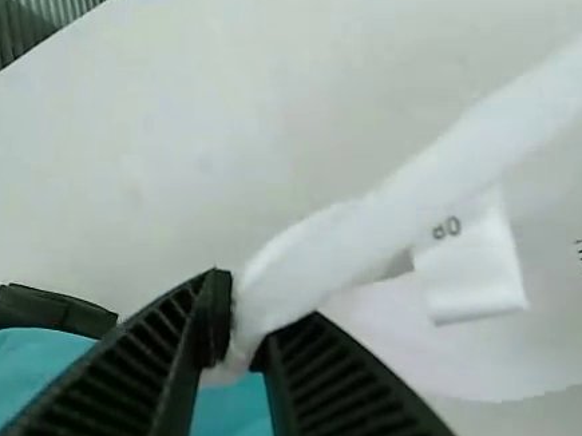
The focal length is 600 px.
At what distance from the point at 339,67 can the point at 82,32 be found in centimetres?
22.3

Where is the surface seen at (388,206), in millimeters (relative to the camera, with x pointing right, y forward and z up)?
(19, 119, 2)

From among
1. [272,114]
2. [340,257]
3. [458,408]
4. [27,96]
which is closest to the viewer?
[340,257]

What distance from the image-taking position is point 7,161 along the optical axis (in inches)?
18.45

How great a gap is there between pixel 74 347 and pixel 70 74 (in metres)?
0.22

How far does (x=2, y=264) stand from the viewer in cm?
44.8

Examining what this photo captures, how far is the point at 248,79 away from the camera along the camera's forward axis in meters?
0.39

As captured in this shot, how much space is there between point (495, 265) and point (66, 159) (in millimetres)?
387

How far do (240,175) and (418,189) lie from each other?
26.7cm

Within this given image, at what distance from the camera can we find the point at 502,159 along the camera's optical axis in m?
0.12

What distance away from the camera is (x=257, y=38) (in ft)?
1.30

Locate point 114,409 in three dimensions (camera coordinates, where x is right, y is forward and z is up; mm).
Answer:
(-27, 92, -29)

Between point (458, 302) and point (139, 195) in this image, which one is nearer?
point (458, 302)

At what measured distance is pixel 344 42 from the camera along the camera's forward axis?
369mm

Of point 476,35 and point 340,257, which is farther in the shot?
point 476,35

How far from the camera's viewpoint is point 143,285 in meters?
0.39

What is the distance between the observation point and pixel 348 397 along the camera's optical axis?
0.10m

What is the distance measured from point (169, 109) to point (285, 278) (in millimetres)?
318

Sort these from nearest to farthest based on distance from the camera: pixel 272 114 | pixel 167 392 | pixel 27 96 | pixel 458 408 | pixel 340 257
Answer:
pixel 167 392 < pixel 340 257 < pixel 458 408 < pixel 272 114 < pixel 27 96

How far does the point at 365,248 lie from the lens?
4.68 inches

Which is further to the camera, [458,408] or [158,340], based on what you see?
[458,408]

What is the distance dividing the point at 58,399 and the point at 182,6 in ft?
1.27

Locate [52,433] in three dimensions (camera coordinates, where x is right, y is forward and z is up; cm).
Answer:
(-3.3, 8.4, -3.0)
